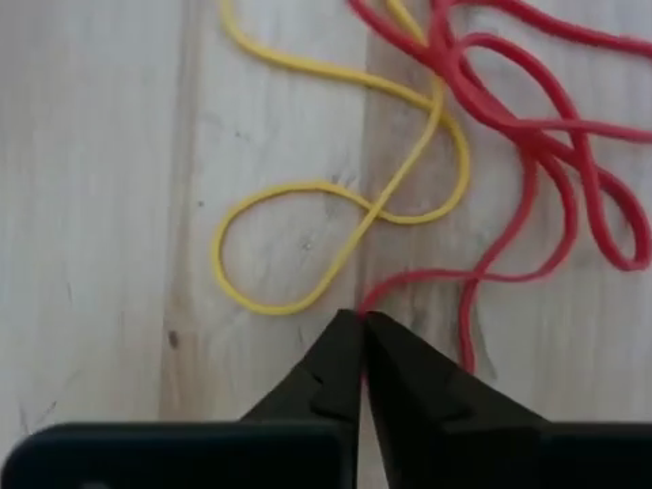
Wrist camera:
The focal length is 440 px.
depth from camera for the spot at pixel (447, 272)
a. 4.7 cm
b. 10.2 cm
b.
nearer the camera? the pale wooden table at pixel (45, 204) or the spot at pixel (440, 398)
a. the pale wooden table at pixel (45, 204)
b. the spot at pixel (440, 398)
b.
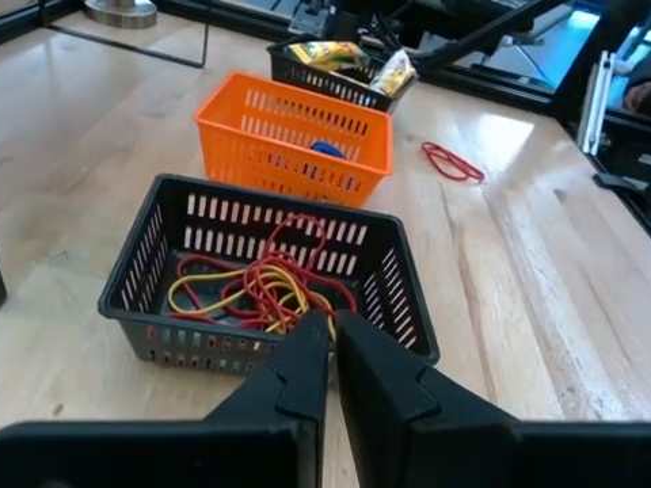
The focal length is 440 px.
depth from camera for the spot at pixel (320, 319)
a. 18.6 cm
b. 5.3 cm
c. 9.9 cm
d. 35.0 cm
c.
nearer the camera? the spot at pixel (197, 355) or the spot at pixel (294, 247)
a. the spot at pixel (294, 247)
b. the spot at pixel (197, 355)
b.
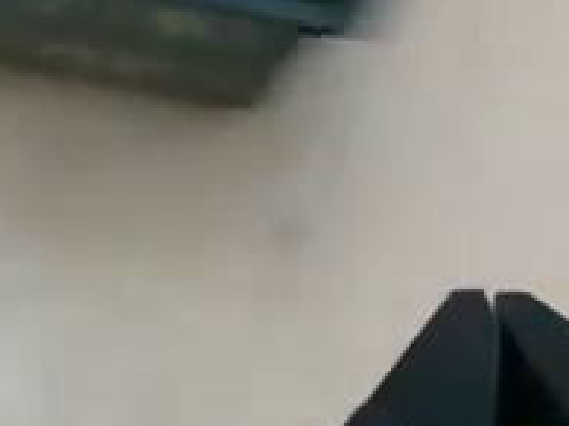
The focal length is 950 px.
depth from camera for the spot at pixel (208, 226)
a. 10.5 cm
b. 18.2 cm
b.
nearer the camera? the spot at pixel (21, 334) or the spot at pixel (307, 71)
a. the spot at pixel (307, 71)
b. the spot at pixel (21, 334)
b.
